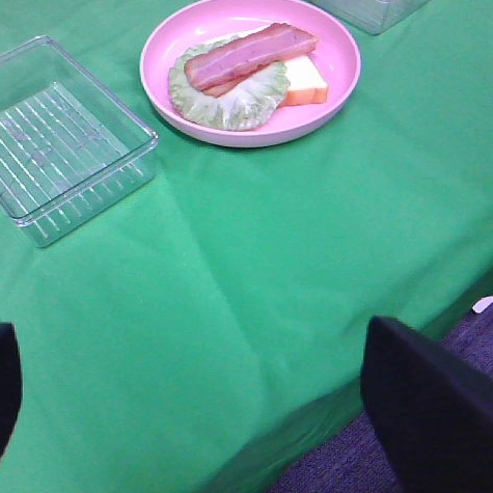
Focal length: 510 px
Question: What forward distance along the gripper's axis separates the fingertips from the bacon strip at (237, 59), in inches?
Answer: About 16 inches.

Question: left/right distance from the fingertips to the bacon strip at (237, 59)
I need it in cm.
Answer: Right 5 centimetres.

